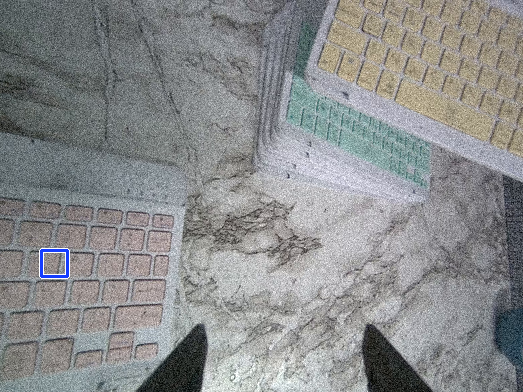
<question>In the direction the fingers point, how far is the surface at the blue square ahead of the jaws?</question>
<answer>4.8 centimetres</answer>
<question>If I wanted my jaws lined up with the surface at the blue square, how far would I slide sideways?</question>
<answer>left: 14.0 centimetres</answer>
